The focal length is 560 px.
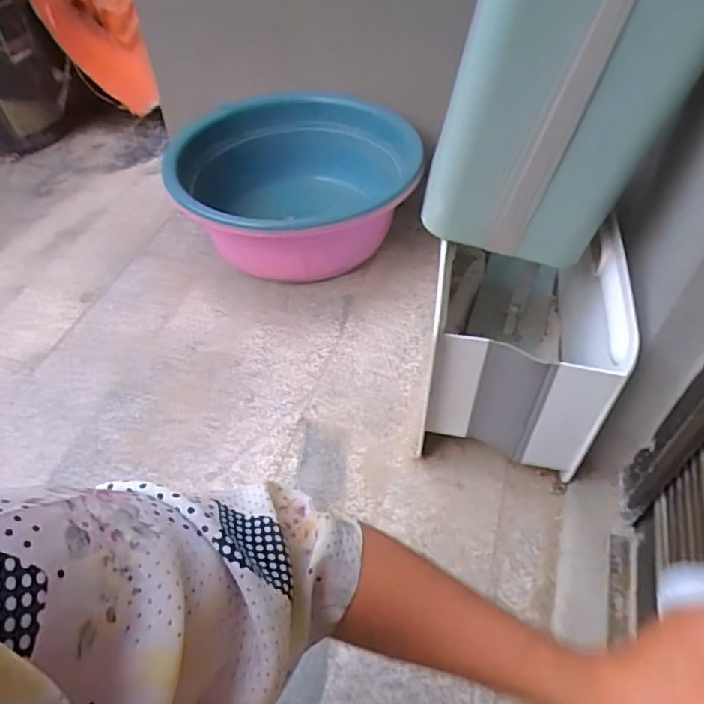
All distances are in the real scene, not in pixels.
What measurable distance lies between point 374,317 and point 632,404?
0.462 meters

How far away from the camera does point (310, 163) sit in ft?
3.856

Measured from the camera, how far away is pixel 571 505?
28.74 inches

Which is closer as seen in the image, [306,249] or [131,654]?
[131,654]

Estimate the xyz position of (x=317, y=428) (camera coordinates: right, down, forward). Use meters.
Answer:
(-0.052, 0.114, 0.825)

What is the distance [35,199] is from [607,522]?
1.405m

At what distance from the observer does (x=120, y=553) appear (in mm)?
231

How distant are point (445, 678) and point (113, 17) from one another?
1622 mm

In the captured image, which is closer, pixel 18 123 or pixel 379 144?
pixel 379 144

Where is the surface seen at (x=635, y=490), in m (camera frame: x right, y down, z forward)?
(0.337, 0.164, 0.661)

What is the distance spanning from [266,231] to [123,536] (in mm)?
668

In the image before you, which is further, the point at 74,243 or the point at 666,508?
the point at 74,243

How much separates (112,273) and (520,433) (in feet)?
2.579

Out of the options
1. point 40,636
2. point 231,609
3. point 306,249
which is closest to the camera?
point 40,636

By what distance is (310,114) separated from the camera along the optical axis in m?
1.140

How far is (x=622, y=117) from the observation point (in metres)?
0.515

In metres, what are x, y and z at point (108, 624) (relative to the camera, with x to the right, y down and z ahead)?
(-0.093, 0.104, 0.213)

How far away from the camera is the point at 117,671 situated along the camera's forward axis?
0.693ft

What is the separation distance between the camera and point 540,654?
0.328 metres

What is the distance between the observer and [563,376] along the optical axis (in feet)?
1.922

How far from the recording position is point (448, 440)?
2.580 feet

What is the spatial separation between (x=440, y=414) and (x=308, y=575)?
42.5 cm

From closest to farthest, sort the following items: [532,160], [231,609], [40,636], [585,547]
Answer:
[40,636] → [231,609] → [532,160] → [585,547]
